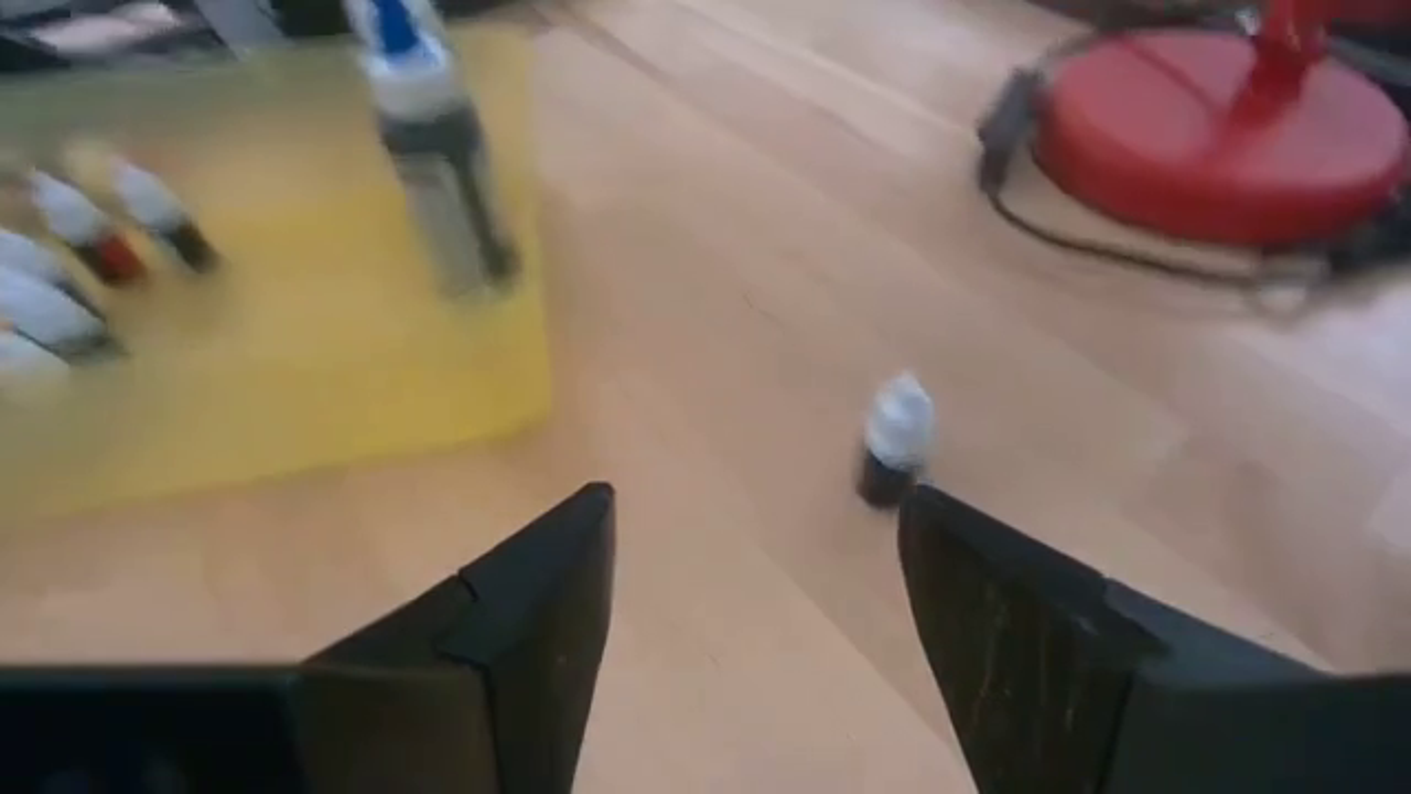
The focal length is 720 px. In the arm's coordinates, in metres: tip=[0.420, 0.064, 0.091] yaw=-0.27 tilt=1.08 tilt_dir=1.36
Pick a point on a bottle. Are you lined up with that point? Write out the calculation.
Bottle: pixel (433, 135)
Going straight down, the gripper lands at: (782, 718)
Error right in the picture ≈ -0.101 m
Error up in the picture ≈ 0.154 m
Picture right, in the arm's axes = (cos(yaw), sin(yaw)) = (cos(-0.27), sin(-0.27)) = (0.964, -0.267)
Picture up, in the arm's axes = (-sin(yaw), cos(yaw)) = (0.267, 0.964)
Move = error right × picture right + error up × picture up = -0.101 × (0.964, -0.267) + 0.154 × (0.267, 0.964) = (-0.056, 0.175) m
New position = tip + move = (0.420, 0.064) + (-0.056, 0.175) = (0.364, 0.239) m
Distance to move = √((-0.056)² + 0.175²) = 0.184 m
Lined up (within 0.02 m)? 0.184 ≥ 0.02, so no
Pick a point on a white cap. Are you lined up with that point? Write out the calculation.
White cap: pixel (905, 411)
Going straight down, the gripper lands at: (782, 718)
Error right in the picture ≈ 0.037 m
Error up in the picture ≈ 0.064 m
Picture right, in the arm's axes = (cos(yaw), sin(yaw)) = (cos(-0.27), sin(-0.27)) = (0.964, -0.267)
Picture up, in the arm's axes = (-sin(yaw), cos(yaw)) = (0.267, 0.964)
Move = error right × picture right + error up × picture up = 0.037 × (0.964, -0.267) + 0.064 × (0.267, 0.964) = (0.053, 0.052) m
New position = tip + move = (0.420, 0.064) + (0.053, 0.052) = (0.473, 0.116) m
Distance to move = √(0.053² + 0.052²) = 0.074 m
Lined up (within 0.02 m)? 0.074 ≥ 0.02, so no
